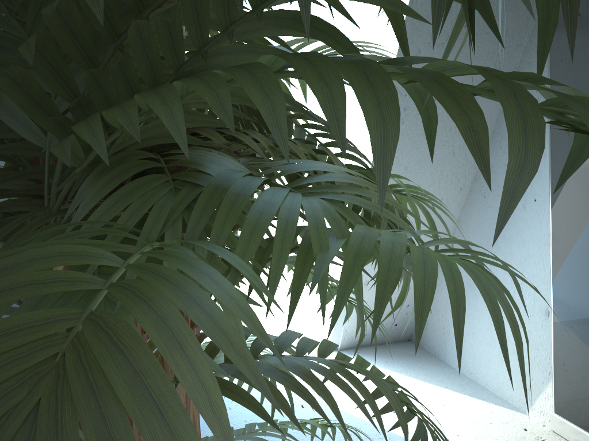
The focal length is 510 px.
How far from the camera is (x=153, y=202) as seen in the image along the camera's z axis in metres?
0.30

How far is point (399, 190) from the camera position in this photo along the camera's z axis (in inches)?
25.2

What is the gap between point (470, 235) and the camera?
2017 mm

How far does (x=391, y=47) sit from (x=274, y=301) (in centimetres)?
151

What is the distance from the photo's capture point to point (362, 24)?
1.81 meters

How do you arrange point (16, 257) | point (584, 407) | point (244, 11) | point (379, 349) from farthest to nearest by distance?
1. point (379, 349)
2. point (584, 407)
3. point (244, 11)
4. point (16, 257)

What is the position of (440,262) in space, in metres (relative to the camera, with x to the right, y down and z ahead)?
(0.08, 0.02, 0.27)

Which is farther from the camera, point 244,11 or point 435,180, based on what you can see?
point 435,180

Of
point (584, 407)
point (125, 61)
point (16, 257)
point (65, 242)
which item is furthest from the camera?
point (584, 407)

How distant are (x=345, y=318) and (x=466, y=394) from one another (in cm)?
135

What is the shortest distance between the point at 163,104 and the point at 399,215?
36cm

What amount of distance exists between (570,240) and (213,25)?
1469 mm

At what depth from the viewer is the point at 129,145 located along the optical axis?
14.0 inches

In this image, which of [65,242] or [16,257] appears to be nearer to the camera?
[16,257]

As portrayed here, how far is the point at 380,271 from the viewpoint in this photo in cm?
26

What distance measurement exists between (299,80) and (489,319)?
1.56 meters

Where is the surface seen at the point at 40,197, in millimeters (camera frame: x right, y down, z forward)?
(-233, -21, 469)

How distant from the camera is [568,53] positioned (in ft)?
4.82

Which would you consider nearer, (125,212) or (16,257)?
(16,257)

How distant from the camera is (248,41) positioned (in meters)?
0.34

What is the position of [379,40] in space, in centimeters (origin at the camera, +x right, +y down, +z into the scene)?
(28, -59, 168)

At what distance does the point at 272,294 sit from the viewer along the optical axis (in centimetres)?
26

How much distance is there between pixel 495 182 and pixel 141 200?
68.7 inches
